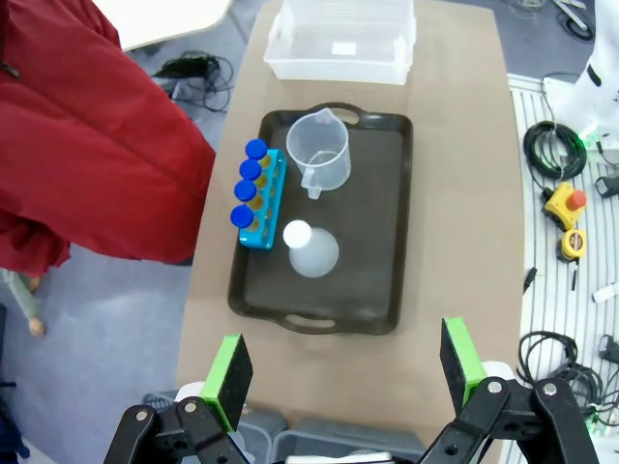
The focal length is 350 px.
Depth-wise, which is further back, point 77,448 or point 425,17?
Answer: point 77,448
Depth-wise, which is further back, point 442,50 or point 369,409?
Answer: point 442,50
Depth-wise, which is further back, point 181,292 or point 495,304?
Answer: point 181,292
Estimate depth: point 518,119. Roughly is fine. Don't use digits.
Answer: seventy-two centimetres
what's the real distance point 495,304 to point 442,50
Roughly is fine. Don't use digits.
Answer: fifty-four centimetres
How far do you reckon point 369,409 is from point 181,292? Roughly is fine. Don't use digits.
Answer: one hundred thirty-two centimetres
